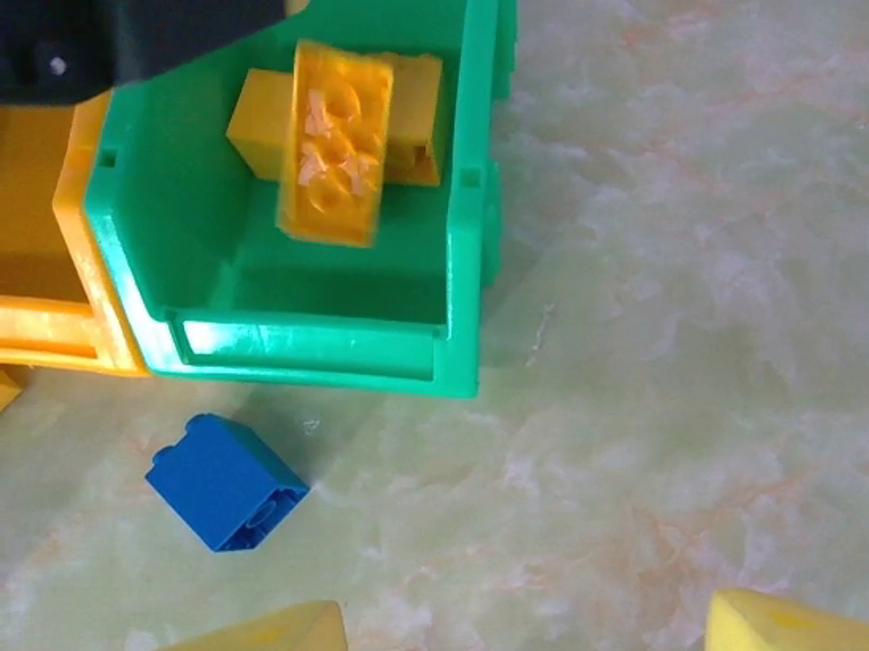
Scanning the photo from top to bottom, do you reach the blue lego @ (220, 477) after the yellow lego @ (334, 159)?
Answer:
yes
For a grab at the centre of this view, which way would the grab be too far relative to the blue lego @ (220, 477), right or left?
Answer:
right
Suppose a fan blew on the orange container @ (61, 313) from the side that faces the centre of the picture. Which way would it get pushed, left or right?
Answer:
left
